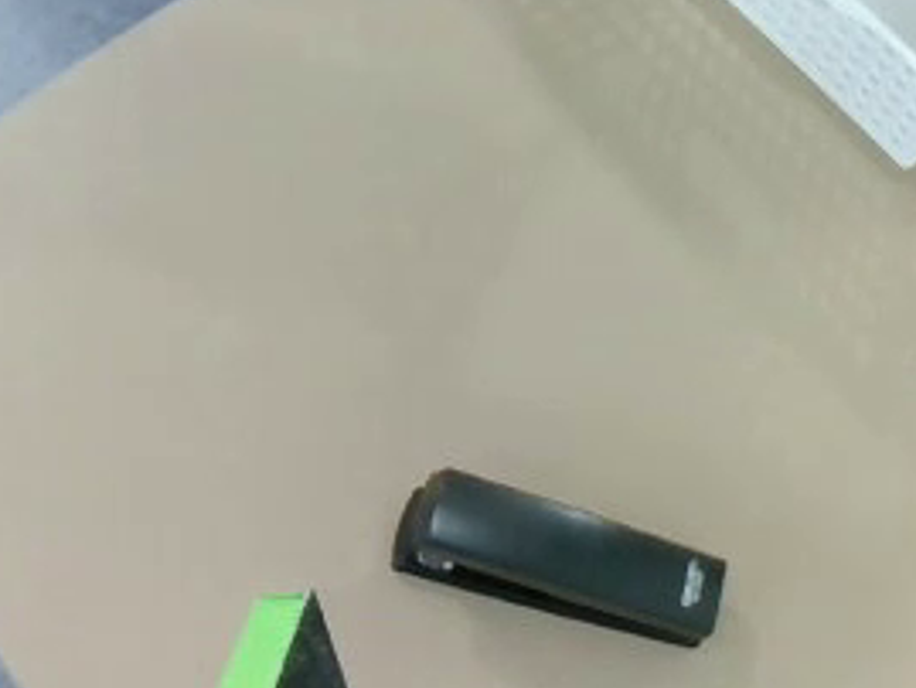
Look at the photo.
Figure out the length of the stapler. Measure in inches. Round it. Just the number. -> 5
How far from the camera would you say the stapler is (inches)? Round it. Just the number. -> 16
